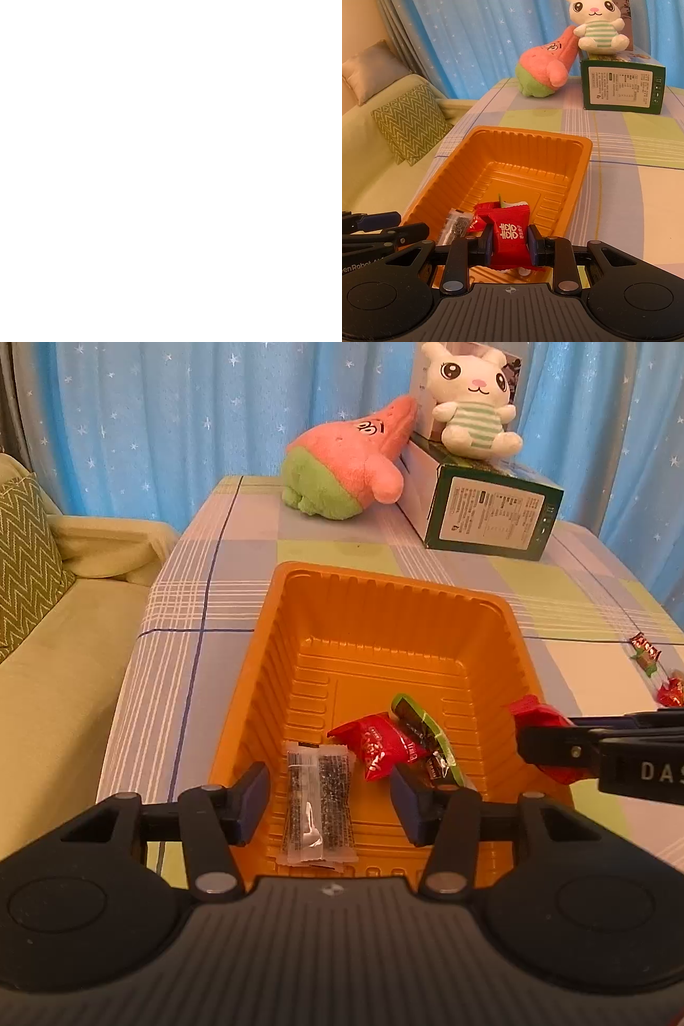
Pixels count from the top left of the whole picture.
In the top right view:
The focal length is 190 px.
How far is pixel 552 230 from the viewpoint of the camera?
0.257 meters

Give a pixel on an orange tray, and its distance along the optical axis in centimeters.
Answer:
[579,168], 24.0 centimeters

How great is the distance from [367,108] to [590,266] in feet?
4.249

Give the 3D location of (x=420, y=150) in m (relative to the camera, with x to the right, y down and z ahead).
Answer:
(-0.537, -0.128, 1.063)

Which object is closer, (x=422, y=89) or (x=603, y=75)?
(x=603, y=75)

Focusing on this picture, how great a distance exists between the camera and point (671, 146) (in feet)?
0.983

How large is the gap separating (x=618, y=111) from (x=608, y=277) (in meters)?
0.449

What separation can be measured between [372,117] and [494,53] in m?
0.786

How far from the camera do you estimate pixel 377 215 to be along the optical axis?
0.174 meters

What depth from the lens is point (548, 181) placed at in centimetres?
31.8

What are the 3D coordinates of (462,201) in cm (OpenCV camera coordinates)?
(-8.7, 5.2, 32.6)

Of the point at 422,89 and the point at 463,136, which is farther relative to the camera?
the point at 422,89

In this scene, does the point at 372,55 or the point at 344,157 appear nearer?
the point at 344,157

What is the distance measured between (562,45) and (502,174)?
0.399 meters

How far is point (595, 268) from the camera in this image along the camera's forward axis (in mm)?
70

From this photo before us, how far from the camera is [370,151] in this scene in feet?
3.149

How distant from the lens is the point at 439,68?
115.4 cm

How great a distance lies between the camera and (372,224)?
0.550 ft
